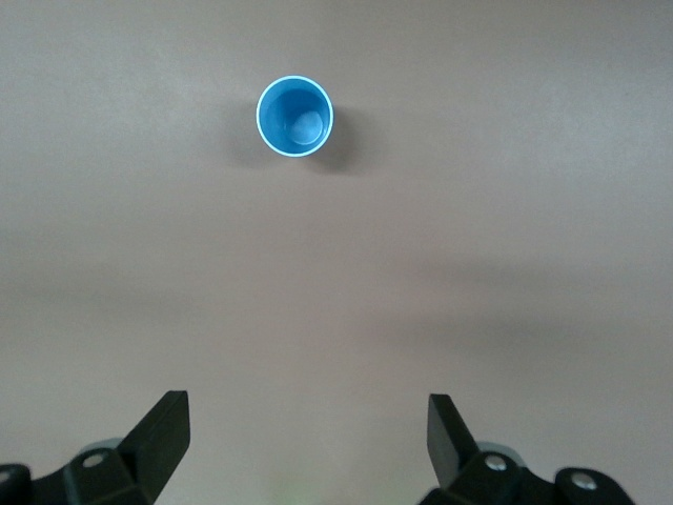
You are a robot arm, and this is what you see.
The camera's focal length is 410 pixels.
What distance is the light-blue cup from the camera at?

19.9 in

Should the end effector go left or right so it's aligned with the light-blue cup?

Left

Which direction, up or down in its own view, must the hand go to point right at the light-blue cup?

Up

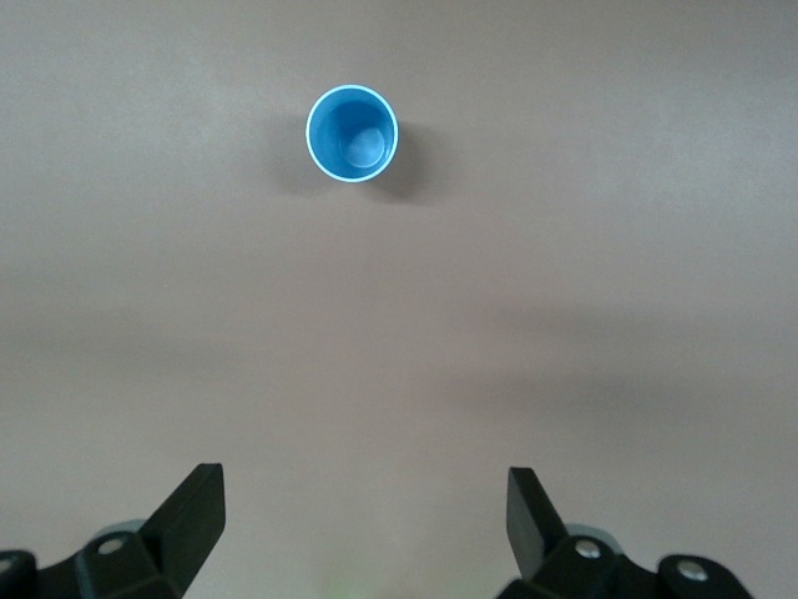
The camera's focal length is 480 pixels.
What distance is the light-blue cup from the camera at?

19.7 in

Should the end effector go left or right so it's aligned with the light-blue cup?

Left

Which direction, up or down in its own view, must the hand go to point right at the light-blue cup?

Up

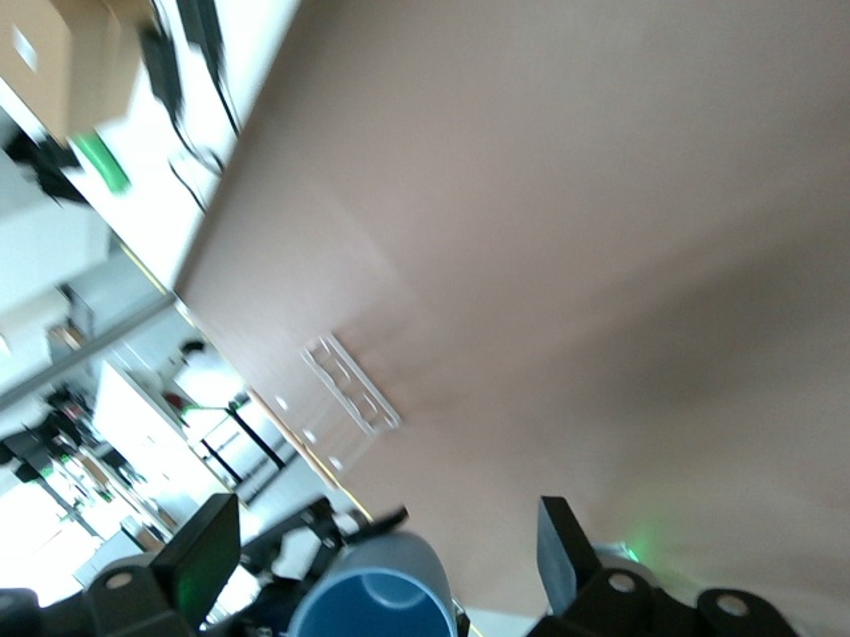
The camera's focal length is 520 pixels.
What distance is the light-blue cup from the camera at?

12.7 in

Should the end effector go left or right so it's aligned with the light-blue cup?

Left

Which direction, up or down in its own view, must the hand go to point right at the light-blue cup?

Down

